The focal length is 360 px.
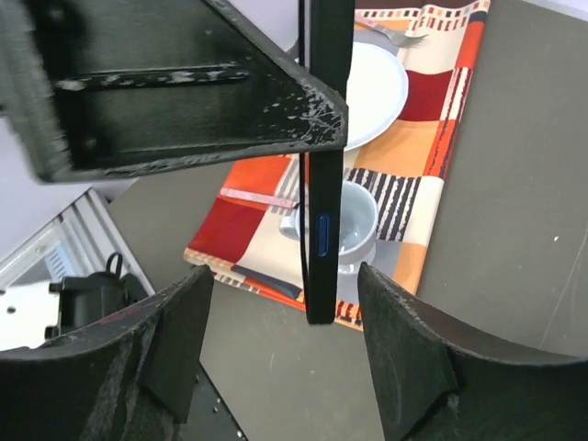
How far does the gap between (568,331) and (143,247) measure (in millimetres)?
545

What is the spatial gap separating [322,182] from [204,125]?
0.044 metres

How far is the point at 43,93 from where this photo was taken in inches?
3.15

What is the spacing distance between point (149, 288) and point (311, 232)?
0.446 metres

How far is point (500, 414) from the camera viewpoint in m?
0.057

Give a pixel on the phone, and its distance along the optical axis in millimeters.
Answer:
(326, 183), 125 millimeters

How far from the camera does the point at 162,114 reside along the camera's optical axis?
0.319 ft

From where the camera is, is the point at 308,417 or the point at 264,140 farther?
the point at 308,417

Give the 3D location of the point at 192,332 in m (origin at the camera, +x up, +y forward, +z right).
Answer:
(-0.038, 0.126, -0.036)

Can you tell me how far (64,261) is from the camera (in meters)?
0.581

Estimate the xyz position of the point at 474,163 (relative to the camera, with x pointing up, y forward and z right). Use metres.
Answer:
(0.077, 0.458, 0.231)

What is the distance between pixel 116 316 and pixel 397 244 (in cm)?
37.7

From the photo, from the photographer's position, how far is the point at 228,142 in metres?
0.105

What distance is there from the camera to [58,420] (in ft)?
0.195

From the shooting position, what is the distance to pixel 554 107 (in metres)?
0.460

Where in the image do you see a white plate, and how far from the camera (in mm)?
[378, 83], 522 mm

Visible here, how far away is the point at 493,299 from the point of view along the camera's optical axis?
15.23 inches

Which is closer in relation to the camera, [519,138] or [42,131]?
[42,131]

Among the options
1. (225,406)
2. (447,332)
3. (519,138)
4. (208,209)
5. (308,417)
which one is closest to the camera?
(447,332)
